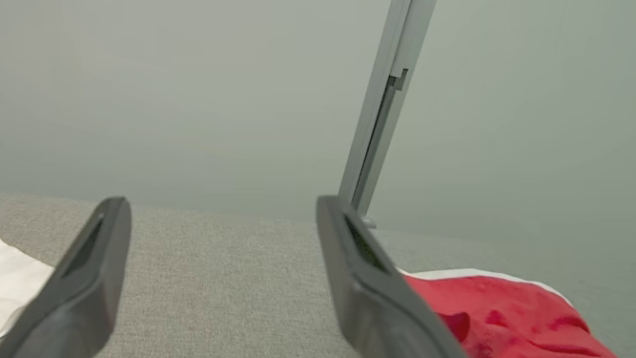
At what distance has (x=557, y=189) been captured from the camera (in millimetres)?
896

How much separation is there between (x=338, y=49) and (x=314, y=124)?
0.390 ft

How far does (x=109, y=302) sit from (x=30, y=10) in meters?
0.632

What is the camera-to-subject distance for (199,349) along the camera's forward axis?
0.917 ft

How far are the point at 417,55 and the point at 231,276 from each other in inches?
19.96

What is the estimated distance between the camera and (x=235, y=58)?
65.5cm

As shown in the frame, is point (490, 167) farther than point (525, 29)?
Yes

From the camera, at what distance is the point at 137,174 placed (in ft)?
2.251

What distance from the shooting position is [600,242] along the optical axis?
966mm

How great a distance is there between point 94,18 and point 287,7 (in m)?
0.265

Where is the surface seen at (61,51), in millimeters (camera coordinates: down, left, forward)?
(-173, 348, 584)

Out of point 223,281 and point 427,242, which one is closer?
point 223,281

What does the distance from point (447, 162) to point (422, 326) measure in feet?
2.559

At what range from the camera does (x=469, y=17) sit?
73.1cm

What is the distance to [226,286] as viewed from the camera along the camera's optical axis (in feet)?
1.130

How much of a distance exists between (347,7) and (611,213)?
2.065 ft

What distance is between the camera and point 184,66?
64.0cm

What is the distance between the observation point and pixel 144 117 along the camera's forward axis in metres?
0.654

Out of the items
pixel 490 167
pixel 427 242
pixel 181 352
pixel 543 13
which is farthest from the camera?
pixel 490 167

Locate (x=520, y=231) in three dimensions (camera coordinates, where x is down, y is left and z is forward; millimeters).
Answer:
(93, -354, 919)

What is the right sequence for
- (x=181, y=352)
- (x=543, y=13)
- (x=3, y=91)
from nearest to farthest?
(x=181, y=352) → (x=3, y=91) → (x=543, y=13)

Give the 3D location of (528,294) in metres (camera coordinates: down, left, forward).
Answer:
(0.076, -0.136, 0.341)

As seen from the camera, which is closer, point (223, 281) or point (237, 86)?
point (223, 281)
